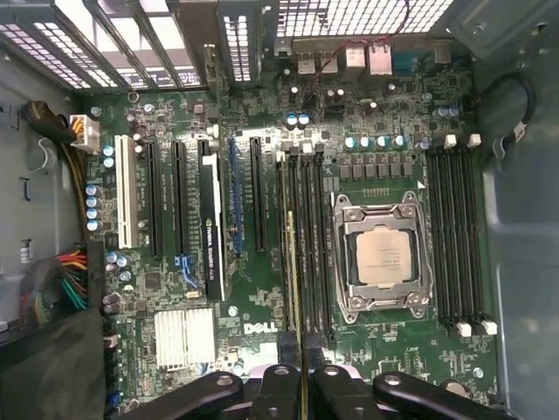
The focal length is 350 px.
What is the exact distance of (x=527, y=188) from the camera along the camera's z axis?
0.244 m

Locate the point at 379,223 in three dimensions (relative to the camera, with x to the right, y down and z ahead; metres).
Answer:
(0.081, 0.007, 0.275)

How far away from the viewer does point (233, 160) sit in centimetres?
27.0

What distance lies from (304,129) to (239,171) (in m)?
0.062

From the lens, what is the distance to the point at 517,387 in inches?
10.34

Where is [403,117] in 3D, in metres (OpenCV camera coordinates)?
(0.104, -0.081, 0.286)

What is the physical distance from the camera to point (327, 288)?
0.898 feet

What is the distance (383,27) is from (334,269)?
180 mm

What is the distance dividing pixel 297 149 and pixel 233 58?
0.254ft

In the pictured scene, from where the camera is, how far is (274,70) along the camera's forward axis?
0.280 metres

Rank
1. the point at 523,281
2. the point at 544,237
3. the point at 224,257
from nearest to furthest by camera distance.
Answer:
the point at 224,257 < the point at 544,237 < the point at 523,281

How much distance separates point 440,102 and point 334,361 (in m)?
0.230

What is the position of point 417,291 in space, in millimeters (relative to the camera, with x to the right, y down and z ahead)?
(111, 61, 274)

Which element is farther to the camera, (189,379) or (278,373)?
(189,379)

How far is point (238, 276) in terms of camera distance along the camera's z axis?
27.5cm

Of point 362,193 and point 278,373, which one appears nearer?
point 278,373

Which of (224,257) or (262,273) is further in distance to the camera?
(262,273)

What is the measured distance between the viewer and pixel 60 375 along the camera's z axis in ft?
0.638

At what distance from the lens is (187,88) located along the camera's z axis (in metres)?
0.276

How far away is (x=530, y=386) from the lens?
0.249 metres

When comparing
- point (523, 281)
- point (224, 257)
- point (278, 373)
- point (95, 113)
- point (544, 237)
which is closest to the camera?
point (278, 373)

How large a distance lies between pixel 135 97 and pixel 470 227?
0.953 ft

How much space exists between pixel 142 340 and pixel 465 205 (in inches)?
11.09
